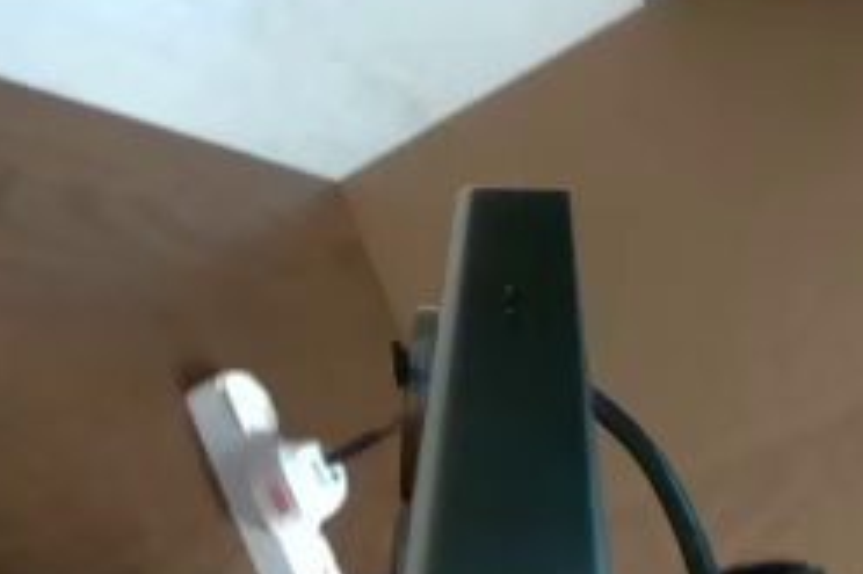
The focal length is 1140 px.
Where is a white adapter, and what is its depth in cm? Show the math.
Position in the image: (283, 485)
Edges: (239, 525), (345, 480)
Apparent span = √((345 − 239)² + (525 − 480)²) = 115 px
Physical span ≈ 6.7 cm
Distance from the camera = focal length × physical span / apparent span = 1140 × 6.7 / 115 = 66.4 cm
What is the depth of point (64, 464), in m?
0.564
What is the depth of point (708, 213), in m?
1.004
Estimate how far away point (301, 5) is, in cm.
76.6
